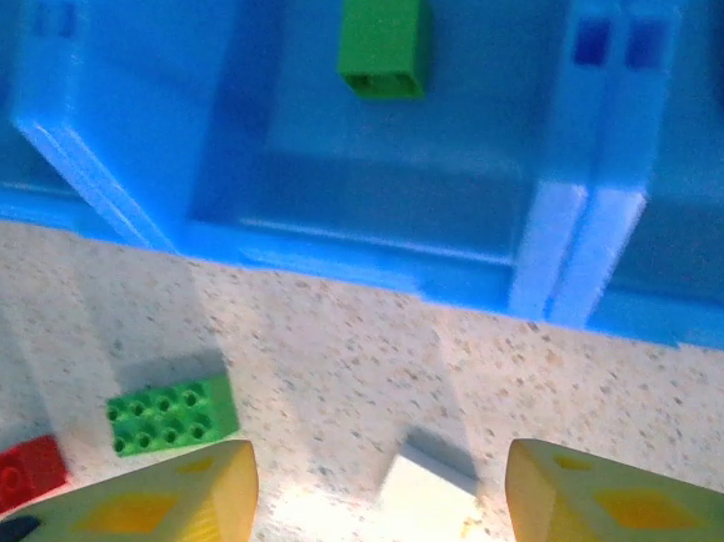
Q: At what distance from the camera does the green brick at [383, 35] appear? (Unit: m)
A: Approximately 0.196 meters
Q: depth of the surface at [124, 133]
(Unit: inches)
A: Approximately 6.4 inches
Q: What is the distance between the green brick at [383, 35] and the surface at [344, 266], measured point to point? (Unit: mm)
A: Approximately 95 millimeters
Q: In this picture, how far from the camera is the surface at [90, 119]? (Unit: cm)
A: Approximately 15.1 centimeters
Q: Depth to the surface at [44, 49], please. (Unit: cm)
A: Approximately 14.6 centimeters
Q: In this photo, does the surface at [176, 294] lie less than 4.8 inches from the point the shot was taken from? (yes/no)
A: No
